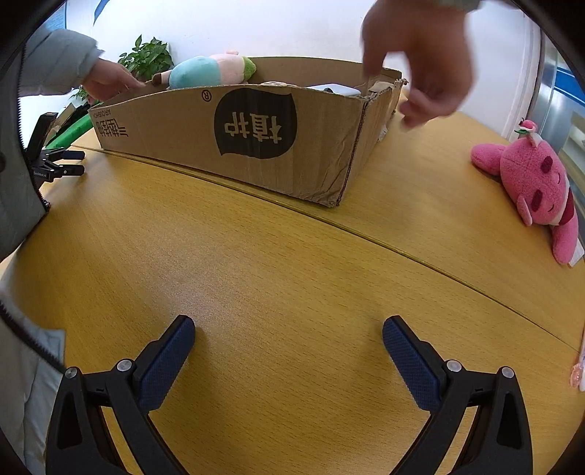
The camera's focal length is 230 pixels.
The camera sees the spot at x=456, y=288 at a depth of 119 millimeters.
The distance from the camera to the spot at x=264, y=399 is 86 millimeters.
Out of the spot at x=176, y=391 and the spot at x=263, y=186, closest to the camera is the spot at x=176, y=391.
Of the spot at x=177, y=319 and the spot at x=273, y=247, the one with the larger depth is the spot at x=273, y=247.
The distance from the camera to the spot at x=154, y=414 is 77 millimeters.
The segment joining the spot at x=264, y=399 and the spot at x=176, y=391 has a length of 47 millimeters.
